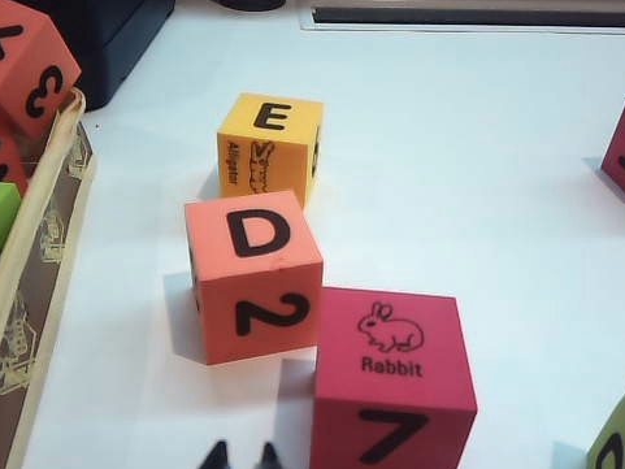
Query: From the camera, which is not to the left of the other, the cube at pixel column 395, row 405 or the E-topped yellow block at pixel column 268, row 135? Return JSON.
Result: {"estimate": "the cube"}
Query: To drag the cube at pixel column 395, row 405 away from the E-topped yellow block at pixel column 268, row 135, should I pull it leftward in the picture? Return JSON.
Result: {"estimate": "no"}
Query: In the OpenGL convention, where the camera looks down the negative z axis, which object has the more negative z value, the E-topped yellow block at pixel column 268, row 135 or the cube at pixel column 395, row 405? Return JSON.
Result: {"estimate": "the E-topped yellow block"}
